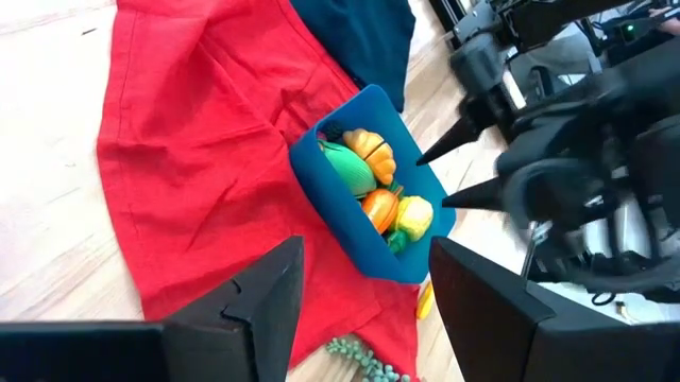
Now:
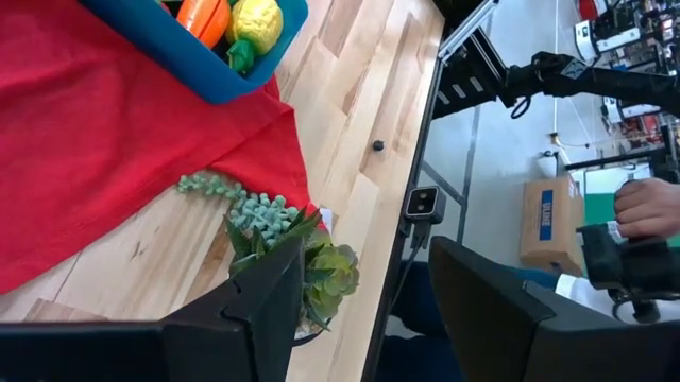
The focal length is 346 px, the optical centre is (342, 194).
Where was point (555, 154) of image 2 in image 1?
hidden
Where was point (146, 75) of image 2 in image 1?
[329, 251]
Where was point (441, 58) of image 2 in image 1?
[535, 241]
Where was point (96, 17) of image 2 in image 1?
[313, 207]
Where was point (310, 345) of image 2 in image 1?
out of view
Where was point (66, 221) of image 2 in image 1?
hidden
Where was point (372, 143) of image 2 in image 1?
hidden
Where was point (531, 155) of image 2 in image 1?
hidden
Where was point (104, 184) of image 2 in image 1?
hidden
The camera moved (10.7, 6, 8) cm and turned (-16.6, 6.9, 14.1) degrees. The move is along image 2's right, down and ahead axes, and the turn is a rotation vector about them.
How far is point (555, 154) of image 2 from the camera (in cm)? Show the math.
Match in image 1: hidden, so can't triangulate
Estimated depth ≈ 414.5 cm
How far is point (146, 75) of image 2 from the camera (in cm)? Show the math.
Match in image 1: (329, 251)
Lens distortion: small
With the camera's turn undone = (329, 251) rotated by (16.6, -6.9, -14.1) degrees = (289, 158)
Parallax in x = 289 - 146 = 143 px
Pixels from centre = 289 - 342 = -53 px
Depth = (focal length · move right - pixels from centre · move ahead) / parallax = (346 · 10.7 - (-53) · 8) / 143 = (3702.2 - (-424)) / 143 = 4126.2 / 143 = 28.9 cm
